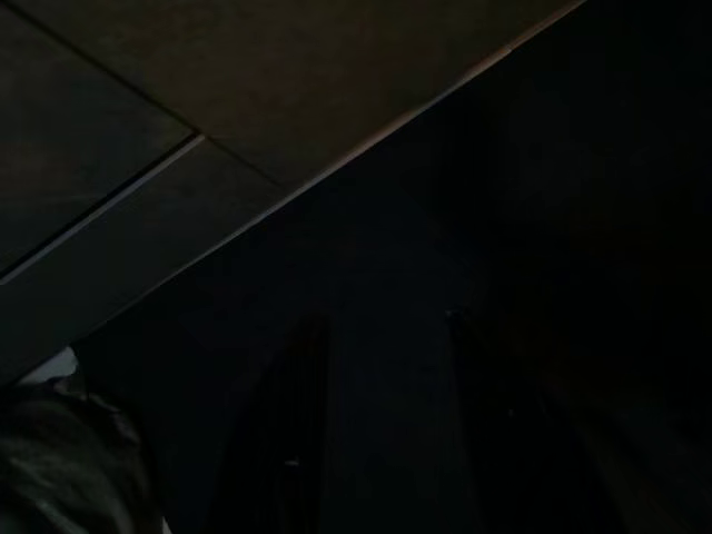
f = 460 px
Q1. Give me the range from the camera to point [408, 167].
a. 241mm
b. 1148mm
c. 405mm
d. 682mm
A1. d

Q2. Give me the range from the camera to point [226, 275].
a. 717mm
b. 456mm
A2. a

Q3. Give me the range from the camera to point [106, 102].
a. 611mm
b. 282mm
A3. b

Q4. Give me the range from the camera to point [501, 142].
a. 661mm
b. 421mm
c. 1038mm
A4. a

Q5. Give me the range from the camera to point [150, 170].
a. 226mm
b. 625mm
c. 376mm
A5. c

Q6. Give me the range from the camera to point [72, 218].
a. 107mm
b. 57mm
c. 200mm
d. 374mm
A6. d

